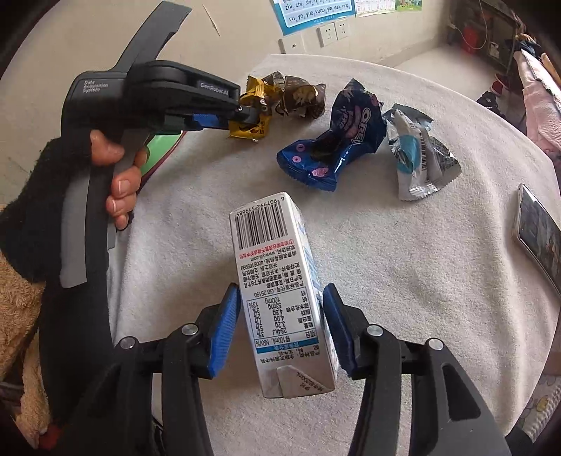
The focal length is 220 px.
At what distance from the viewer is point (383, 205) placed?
159 millimetres

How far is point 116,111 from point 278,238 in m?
0.12

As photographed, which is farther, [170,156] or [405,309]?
[170,156]

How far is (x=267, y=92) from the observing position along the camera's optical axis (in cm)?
19.5

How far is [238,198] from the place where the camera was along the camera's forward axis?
19.6cm

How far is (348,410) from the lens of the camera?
0.11 metres

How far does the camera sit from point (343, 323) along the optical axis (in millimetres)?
84

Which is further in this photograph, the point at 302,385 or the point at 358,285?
the point at 358,285

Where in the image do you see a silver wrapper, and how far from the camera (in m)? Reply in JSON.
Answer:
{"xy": [417, 158], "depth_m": 0.136}

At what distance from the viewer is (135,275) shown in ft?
0.65

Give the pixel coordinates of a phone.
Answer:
(538, 231)

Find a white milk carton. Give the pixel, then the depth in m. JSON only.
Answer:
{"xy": [280, 291], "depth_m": 0.105}

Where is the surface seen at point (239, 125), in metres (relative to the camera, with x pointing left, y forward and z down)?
(0.044, 0.204, -0.119)

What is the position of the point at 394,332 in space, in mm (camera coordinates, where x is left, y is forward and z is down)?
(-81, 127, 67)

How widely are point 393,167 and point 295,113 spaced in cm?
11.0

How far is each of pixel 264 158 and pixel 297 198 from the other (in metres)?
0.06

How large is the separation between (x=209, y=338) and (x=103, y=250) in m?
0.11

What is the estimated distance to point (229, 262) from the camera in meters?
0.18

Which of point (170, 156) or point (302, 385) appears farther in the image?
point (170, 156)

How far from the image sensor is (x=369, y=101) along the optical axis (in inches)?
5.74
